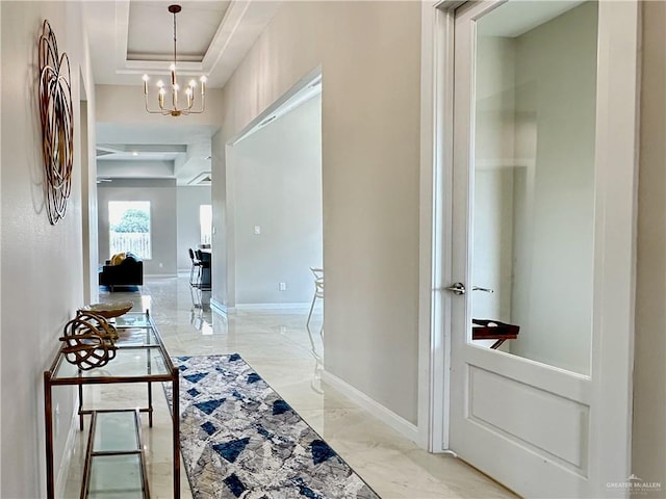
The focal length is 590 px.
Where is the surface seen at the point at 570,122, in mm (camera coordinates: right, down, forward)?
(979, -525, 2424)

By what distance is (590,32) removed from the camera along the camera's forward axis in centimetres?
225

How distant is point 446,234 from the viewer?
306cm

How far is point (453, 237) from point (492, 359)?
2.16 feet

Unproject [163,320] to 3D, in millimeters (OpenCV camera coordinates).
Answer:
(-2321, 979, 8086)

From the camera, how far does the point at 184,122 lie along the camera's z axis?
8.93 m

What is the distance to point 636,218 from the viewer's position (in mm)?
1932

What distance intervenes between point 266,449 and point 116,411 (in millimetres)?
1087

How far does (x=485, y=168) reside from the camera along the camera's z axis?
2.94 metres

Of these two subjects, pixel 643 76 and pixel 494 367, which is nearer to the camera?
pixel 643 76

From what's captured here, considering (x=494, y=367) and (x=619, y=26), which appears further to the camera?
(x=494, y=367)

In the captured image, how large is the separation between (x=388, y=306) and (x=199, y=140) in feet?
25.1

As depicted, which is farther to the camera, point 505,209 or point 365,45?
point 365,45

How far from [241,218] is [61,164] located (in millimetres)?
6375

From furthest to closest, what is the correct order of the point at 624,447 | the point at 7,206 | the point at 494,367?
1. the point at 494,367
2. the point at 624,447
3. the point at 7,206

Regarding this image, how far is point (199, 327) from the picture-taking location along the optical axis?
24.3 ft

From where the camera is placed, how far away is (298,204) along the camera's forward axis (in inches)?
372

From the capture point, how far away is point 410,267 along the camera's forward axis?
3312 millimetres

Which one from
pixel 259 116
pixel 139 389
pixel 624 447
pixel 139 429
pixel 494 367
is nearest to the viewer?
pixel 624 447

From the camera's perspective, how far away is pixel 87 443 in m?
3.25

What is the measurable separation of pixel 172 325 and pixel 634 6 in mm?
6690

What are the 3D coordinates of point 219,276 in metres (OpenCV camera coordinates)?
(-1.87, 0.43, 9.64)

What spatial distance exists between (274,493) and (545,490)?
1.16 m
